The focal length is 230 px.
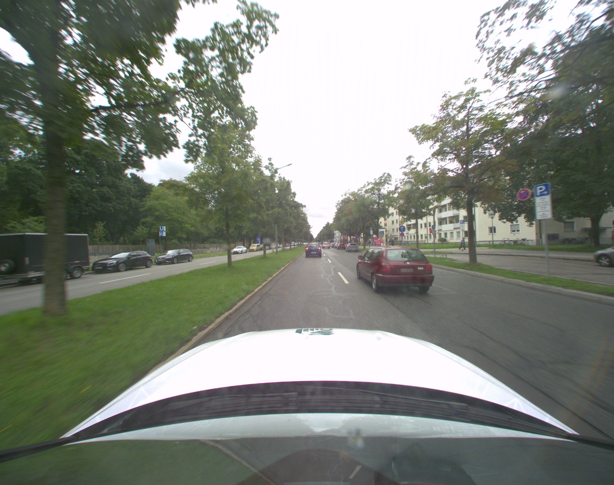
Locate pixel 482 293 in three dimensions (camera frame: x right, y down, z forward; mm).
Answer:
(4947, 1490, 6623)

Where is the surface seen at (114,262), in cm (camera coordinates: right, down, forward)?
(-1385, 145, 1620)

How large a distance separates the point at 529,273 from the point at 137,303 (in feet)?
43.4

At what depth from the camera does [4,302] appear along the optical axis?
278 inches

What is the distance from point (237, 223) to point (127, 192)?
40.6m

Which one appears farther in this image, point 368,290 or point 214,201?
point 214,201

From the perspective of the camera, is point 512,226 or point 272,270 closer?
point 272,270

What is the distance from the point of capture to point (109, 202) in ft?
123

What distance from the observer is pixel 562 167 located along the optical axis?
68.1ft

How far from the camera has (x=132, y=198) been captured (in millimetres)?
46644

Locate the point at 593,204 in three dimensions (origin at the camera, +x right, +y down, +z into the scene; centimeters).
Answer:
(2091, -270, 1702)

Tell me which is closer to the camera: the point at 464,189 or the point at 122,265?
the point at 464,189

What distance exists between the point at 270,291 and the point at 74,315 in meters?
4.24

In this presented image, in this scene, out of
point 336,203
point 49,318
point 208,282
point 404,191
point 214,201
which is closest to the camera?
point 49,318

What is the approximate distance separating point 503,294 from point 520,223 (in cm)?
3693

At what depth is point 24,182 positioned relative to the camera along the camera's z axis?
30.3m

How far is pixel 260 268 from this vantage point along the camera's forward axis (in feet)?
38.8

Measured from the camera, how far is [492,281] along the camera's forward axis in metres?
8.73

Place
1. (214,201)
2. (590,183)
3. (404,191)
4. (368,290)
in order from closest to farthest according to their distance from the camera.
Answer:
(368,290), (214,201), (404,191), (590,183)

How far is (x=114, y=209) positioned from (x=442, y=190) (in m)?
47.3

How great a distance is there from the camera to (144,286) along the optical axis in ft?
24.6

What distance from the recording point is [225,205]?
11.4 meters

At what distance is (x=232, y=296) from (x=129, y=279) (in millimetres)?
9503
